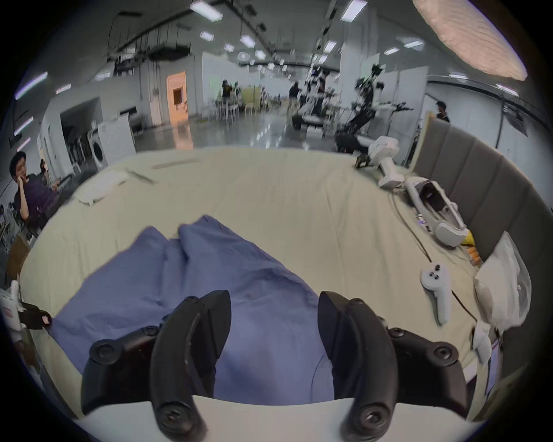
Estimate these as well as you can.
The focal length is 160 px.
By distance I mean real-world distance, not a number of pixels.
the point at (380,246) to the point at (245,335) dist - 30.1 cm
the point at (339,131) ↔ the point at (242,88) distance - 487.0 cm
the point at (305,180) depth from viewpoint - 47.9 cm
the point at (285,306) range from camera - 20.7 cm
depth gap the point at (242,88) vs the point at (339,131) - 253.8 cm
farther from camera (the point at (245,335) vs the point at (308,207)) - the point at (308,207)
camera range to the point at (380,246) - 29.8 cm
